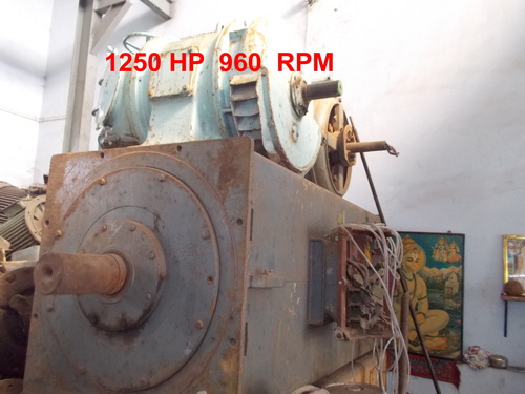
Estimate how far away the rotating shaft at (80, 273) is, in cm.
162.9
